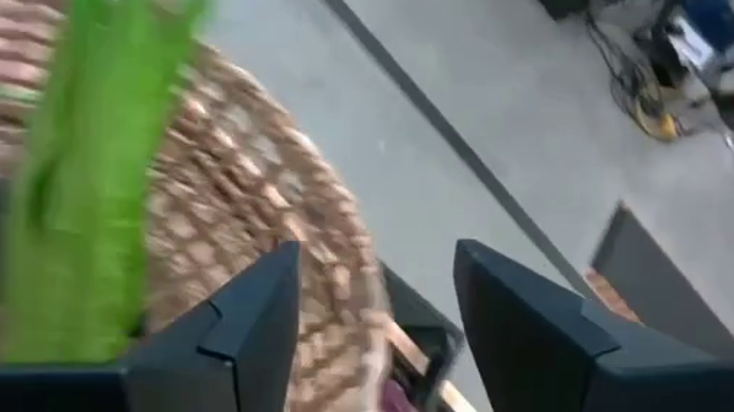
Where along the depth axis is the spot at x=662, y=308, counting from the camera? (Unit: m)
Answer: 2.15 metres
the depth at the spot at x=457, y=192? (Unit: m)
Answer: 1.78 metres
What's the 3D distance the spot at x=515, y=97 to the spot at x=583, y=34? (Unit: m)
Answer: 0.79 metres
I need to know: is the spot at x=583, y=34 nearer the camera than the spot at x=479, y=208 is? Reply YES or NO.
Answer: NO
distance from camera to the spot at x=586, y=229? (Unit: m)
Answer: 2.06 metres
